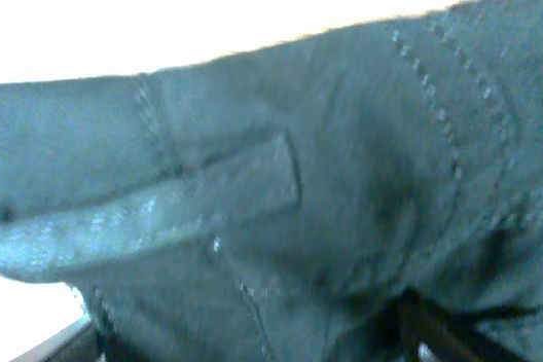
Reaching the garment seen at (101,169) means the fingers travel 5.1cm to the left, 3.3cm up and 2.1cm forward.
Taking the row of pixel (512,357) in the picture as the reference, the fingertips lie above it.
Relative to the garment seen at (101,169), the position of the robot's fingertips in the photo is lower.
